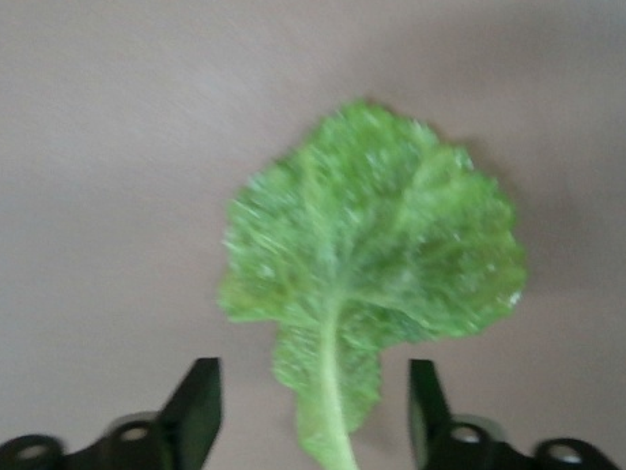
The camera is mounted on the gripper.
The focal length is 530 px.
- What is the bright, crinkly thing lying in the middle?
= A leaf, possibly lettuce
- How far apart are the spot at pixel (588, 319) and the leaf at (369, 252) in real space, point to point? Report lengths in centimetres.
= 10.5
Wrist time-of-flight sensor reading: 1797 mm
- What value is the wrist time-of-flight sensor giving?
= The wrist time-of-flight sensor reads 1797 mm.
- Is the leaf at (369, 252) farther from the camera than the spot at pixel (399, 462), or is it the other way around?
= spot at pixel (399, 462)
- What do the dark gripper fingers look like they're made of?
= Black plastic or metal
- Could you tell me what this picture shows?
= A crinkled green leaf with a pale stem lies on a plain greyish surface, with two black gripper fingers at the bottom of the view.
